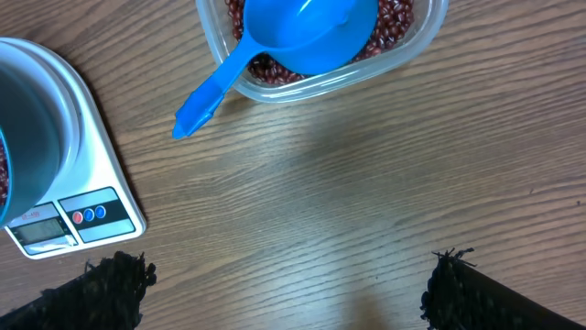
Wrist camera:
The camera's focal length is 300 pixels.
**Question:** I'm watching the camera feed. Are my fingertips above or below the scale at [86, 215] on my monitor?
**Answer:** The fingertips appear below the scale at [86, 215] in the photo.

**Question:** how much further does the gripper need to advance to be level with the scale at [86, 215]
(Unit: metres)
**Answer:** 0.186 metres from the fingertips.

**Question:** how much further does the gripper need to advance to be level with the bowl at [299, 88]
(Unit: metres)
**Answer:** 0.141 metres from the fingertips.

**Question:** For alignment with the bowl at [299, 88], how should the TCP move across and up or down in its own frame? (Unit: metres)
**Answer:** The alignment correction needed for the bowl at [299, 88] in the gripper's frame is 0.006 metres right and 0.032 metres up.

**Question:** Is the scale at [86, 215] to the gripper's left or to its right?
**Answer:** The scale at [86, 215]? left.

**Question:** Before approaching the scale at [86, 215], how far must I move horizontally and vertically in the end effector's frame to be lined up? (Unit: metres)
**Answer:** Move the gripper 0.216 metres left and 0.108 metres down.

